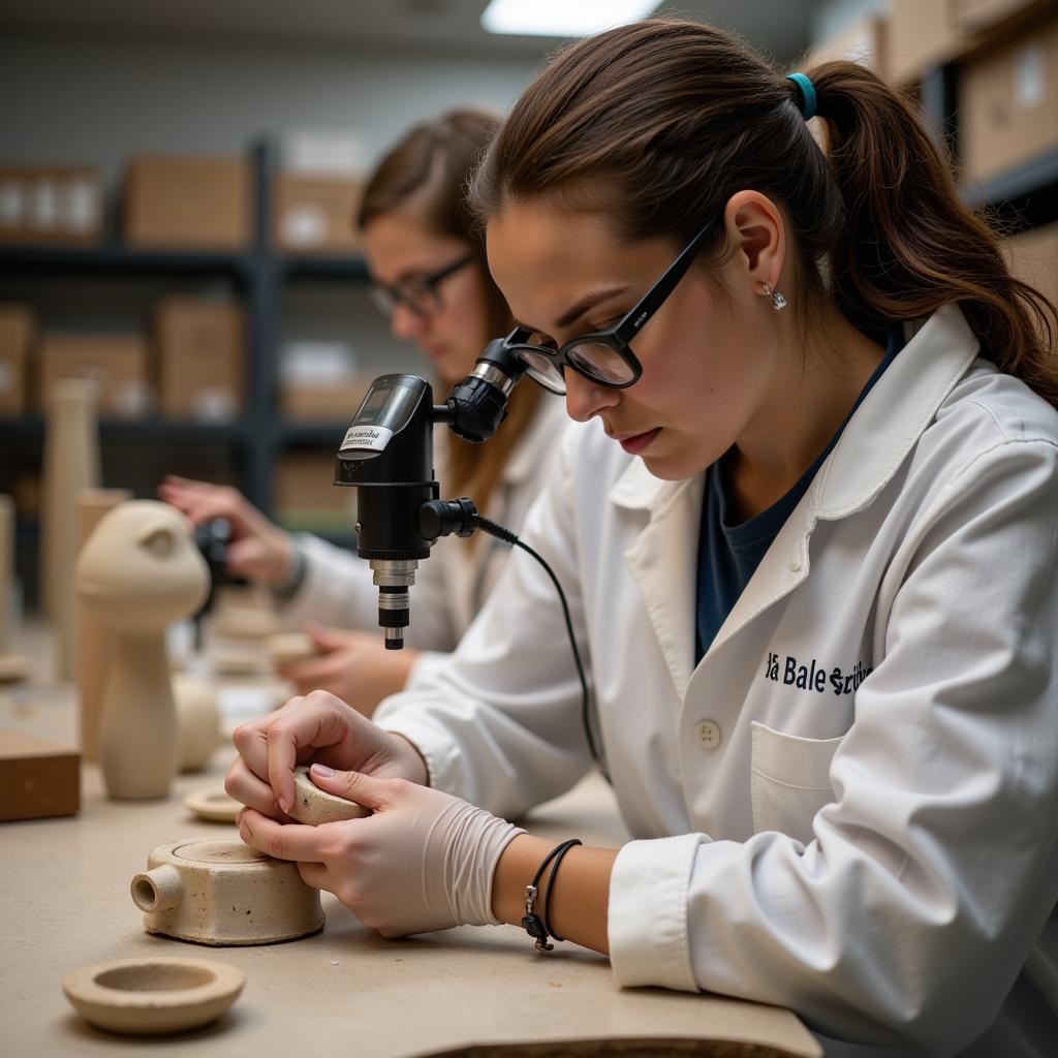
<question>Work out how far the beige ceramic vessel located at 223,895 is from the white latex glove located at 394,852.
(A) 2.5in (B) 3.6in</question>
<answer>(B)</answer>
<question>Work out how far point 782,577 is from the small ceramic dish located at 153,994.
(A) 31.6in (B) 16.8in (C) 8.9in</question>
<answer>(B)</answer>
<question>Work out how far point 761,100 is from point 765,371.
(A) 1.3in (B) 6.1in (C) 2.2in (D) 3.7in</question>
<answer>(B)</answer>
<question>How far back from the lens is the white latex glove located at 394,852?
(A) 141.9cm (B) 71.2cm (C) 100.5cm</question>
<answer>(C)</answer>
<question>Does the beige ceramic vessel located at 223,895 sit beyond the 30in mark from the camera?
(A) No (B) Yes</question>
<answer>(B)</answer>
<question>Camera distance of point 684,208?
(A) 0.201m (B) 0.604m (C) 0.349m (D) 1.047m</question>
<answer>(D)</answer>
